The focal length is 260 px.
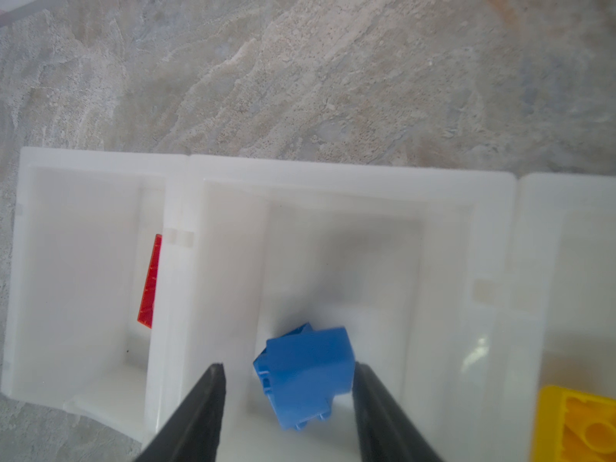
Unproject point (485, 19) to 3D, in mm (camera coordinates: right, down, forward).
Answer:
(100, -112, 155)

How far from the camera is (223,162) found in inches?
4.14

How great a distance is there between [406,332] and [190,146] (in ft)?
0.66

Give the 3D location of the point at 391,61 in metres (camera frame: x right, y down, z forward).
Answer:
(0.052, -0.099, 0.167)

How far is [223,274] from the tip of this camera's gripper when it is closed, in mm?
59

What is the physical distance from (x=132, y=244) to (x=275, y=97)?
0.16 m

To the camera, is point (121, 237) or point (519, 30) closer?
point (519, 30)

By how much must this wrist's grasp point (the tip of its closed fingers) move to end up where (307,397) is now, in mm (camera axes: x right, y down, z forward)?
(8, 34, 47)

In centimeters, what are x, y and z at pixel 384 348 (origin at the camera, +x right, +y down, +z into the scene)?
(4.6, 6.8, 16.3)

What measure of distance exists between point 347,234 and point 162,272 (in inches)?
4.26

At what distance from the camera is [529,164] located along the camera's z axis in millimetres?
149

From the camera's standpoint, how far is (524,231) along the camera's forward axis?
8.1 cm

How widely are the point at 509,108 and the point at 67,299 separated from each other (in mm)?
295

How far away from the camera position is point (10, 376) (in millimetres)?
142

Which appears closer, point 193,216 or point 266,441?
point 193,216

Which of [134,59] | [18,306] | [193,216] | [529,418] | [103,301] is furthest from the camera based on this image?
[134,59]

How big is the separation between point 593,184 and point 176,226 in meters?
0.14

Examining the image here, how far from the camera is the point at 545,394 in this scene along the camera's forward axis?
0.442ft

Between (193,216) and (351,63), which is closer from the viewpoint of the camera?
(193,216)

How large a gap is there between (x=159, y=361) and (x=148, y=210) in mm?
136

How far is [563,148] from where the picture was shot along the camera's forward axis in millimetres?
146

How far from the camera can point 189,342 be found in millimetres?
111

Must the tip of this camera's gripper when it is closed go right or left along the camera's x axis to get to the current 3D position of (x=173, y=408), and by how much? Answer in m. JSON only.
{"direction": "left", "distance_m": 0.052}

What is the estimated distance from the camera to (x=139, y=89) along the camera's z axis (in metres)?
0.22

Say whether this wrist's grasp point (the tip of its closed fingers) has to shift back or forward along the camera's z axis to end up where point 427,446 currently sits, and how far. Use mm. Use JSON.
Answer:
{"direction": "back", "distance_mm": 33}

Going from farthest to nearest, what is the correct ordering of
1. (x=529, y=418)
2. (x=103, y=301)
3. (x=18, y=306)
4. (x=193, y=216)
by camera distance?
(x=103, y=301) > (x=18, y=306) > (x=193, y=216) > (x=529, y=418)

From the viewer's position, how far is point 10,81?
262 mm
